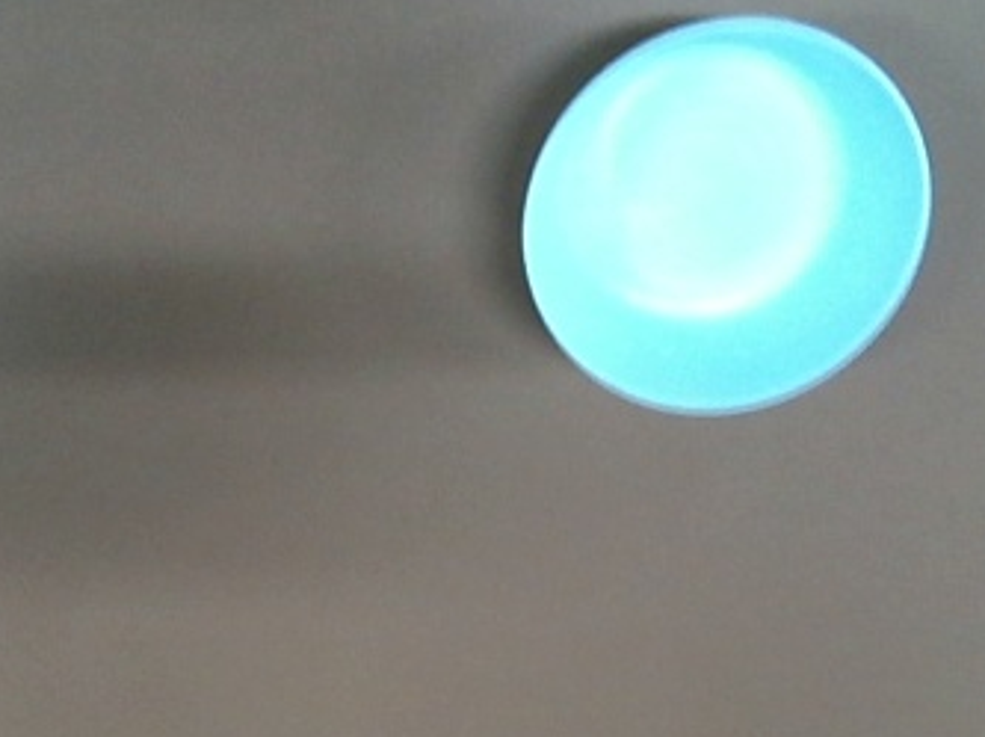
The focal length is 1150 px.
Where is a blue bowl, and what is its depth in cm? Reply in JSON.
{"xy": [729, 190], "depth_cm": 37.6}
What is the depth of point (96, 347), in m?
0.426
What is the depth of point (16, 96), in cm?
38.2
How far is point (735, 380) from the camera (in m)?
0.389
